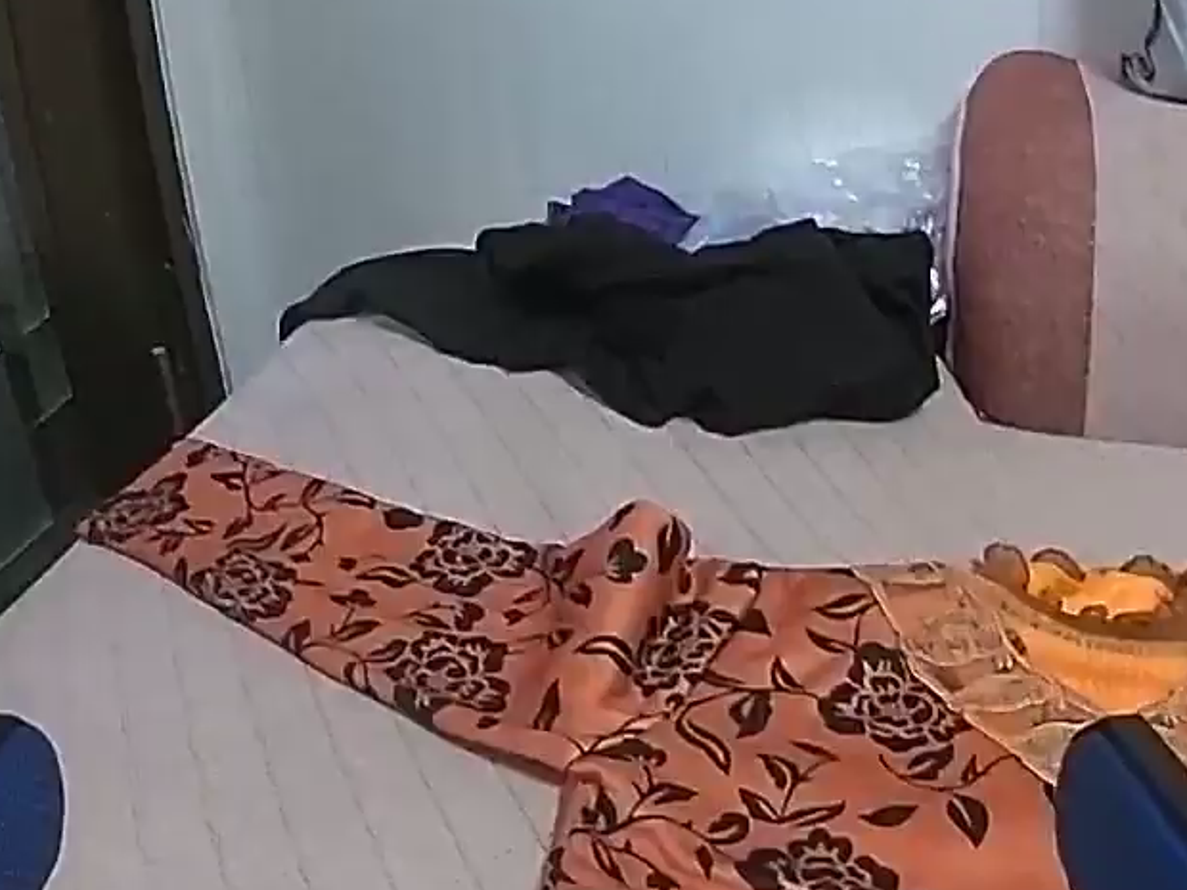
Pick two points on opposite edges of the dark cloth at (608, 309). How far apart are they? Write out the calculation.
True size ≈ 13.2 cm
Edge pixels: (606, 402), (610, 220)
Size in the image = √((610 − 606)² + (402 − 220)²) = 182 px
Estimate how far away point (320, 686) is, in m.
0.564
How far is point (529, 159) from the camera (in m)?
1.175
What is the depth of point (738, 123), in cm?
107.6
